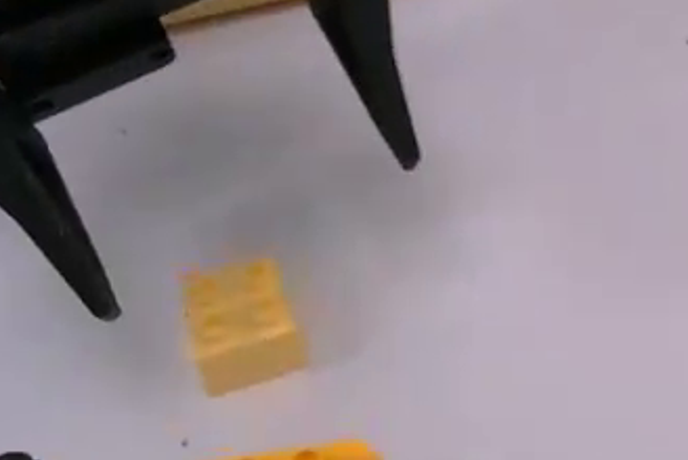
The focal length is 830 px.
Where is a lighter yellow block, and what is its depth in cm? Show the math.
Position in the image: (246, 341)
Opposite edges: (221, 271), (258, 381)
Size in pixels = sqrt((258 - 221)^2 + (381 - 271)^2) = 116 px
Actual size: about 3.7 cm
Depth = focal length * actual size / size in pixels = 830 * 3.7 / 116 = 26.5 cm
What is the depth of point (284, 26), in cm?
42.7
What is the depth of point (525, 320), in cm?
27.1
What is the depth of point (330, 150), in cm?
34.6
